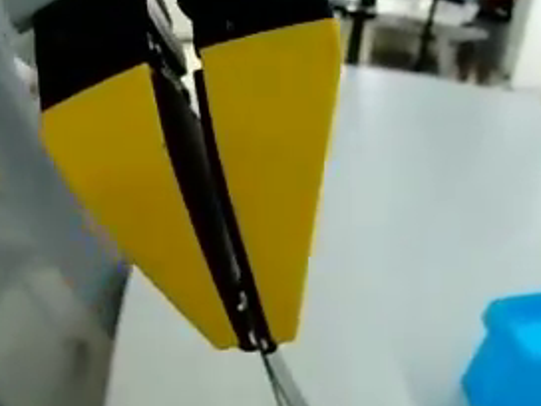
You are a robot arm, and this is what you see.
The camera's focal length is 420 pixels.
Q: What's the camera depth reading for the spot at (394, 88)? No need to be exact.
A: 616 millimetres
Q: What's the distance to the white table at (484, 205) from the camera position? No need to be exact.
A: 340 millimetres
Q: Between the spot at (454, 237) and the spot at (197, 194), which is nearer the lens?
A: the spot at (197, 194)
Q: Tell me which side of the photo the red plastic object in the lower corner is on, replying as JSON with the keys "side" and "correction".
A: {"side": "right", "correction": "The plastic object in the lower corner is blue, not red."}
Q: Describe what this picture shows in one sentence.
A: A yellow and black gripper holds a thin metal object above a white table, with a bright blue plastic object at the lower right and a blurry room behind.
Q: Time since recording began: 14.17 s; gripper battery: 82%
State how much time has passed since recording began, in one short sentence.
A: 14.17 s have passed since recording began.
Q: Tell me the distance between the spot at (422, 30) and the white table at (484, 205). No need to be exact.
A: 1661 millimetres
